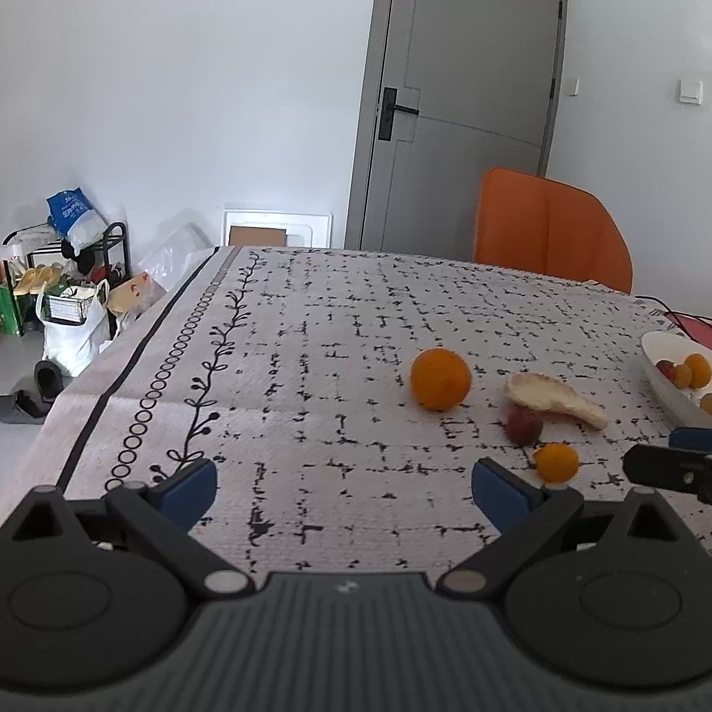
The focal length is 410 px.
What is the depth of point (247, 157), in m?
1.503
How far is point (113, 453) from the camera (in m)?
0.194
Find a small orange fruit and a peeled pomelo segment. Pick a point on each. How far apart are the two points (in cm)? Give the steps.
Small orange fruit: pixel (440, 374), depth: about 25.1 cm
Peeled pomelo segment: pixel (537, 391), depth: about 25.8 cm
Offset across the image: about 7.4 cm
Depth offset = 25.8 - 25.1 = 0.7 cm
Total distance = sqrt(offset across the image^2 + depth offset^2) = sqrt(7.4^2 + 0.7^2) = 7.4 cm
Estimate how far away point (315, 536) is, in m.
0.171
